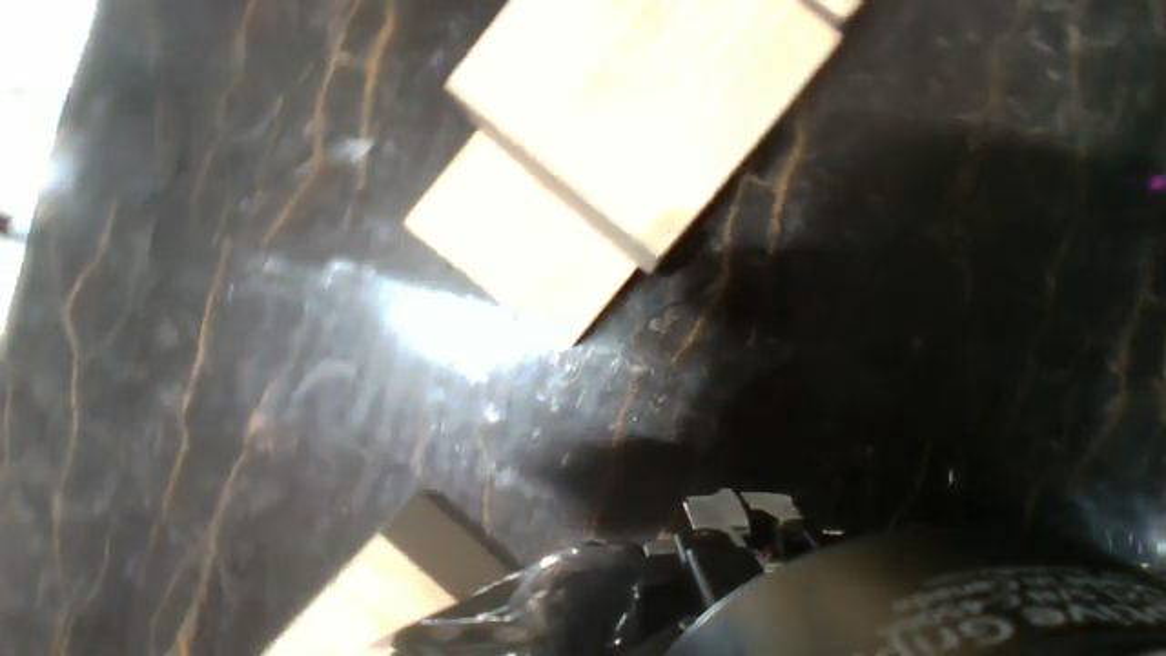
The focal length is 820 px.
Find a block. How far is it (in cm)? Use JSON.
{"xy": [492, 219], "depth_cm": 22.9}
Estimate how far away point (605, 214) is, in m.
0.174
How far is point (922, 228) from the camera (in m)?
0.291
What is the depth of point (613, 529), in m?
0.289
